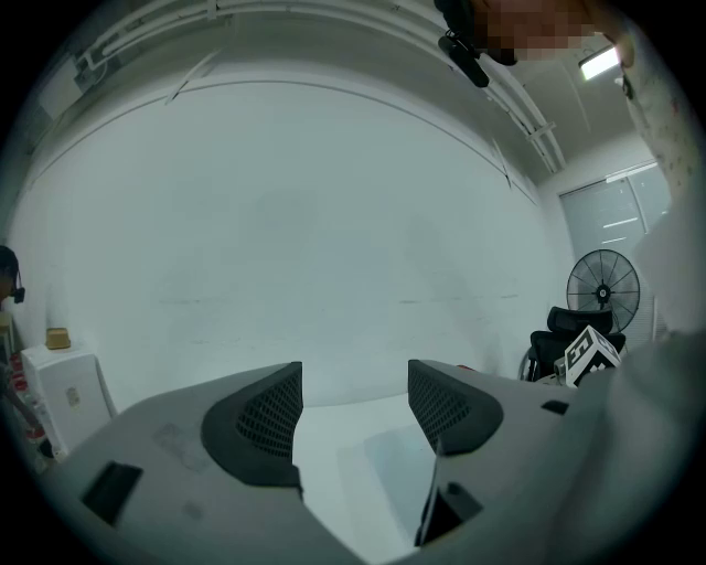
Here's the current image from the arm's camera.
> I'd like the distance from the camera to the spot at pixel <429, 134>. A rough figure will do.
about 73 cm
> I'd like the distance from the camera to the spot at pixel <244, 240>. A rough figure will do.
about 43 cm
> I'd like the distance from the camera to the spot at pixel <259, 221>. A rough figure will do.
about 45 cm
